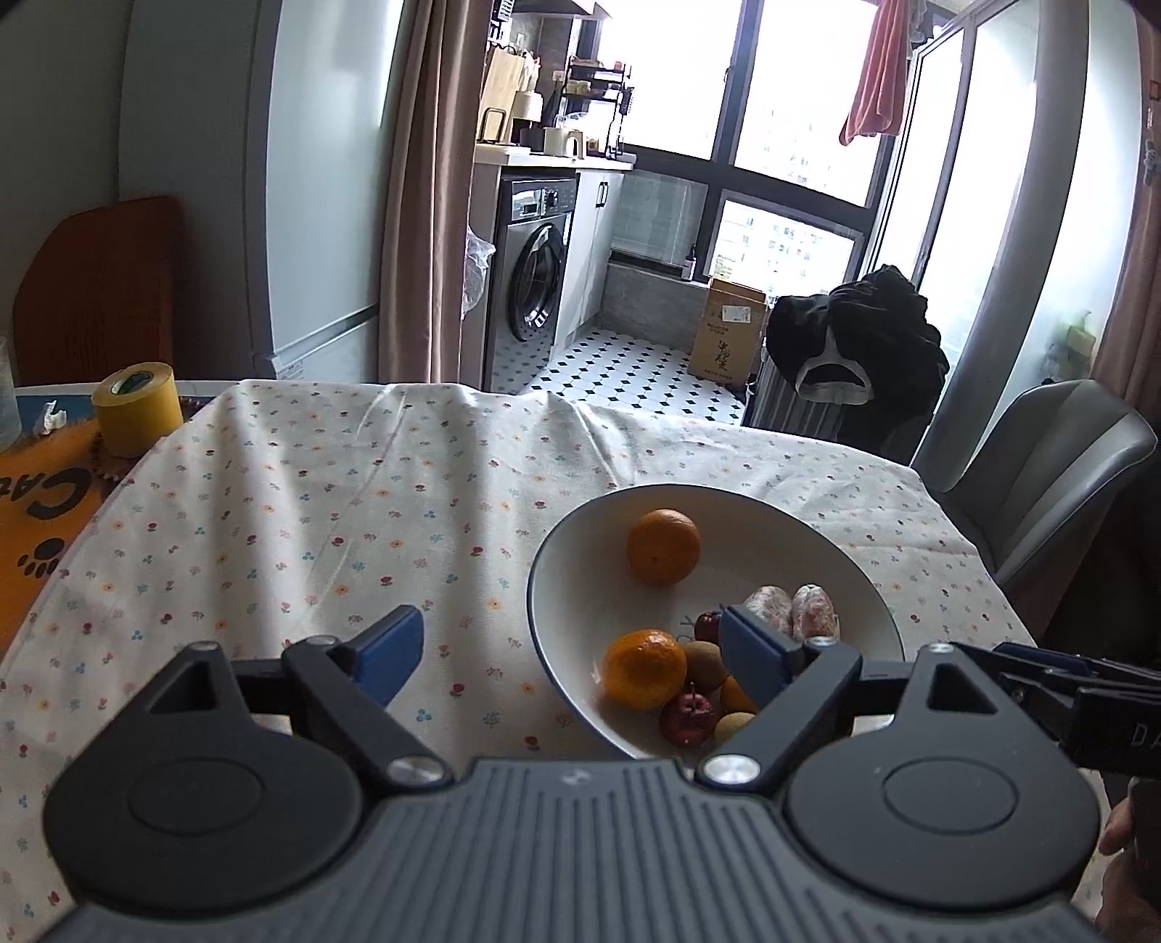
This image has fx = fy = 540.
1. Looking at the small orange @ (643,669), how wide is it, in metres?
0.038 m
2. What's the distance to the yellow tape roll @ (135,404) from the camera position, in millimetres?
313 mm
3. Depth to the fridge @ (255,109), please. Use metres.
0.580 m
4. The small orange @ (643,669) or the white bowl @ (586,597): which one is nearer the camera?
the small orange
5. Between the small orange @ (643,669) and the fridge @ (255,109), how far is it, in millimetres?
920 mm
